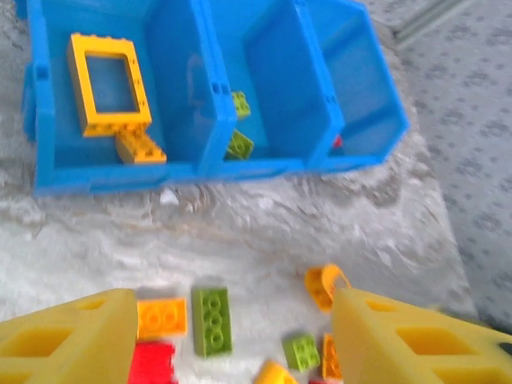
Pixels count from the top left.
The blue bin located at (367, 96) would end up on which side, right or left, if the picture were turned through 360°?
right

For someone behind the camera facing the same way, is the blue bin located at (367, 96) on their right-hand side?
yes

